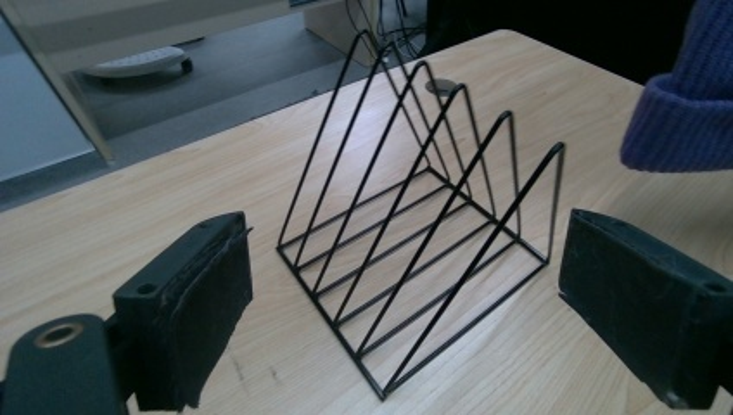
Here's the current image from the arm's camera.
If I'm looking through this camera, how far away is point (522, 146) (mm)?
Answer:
About 456 millimetres
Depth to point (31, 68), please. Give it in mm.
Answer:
About 1026 millimetres
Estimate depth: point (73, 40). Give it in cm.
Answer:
About 106.1 centimetres
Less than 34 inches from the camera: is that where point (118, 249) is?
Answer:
Yes
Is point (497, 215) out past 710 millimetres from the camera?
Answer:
No
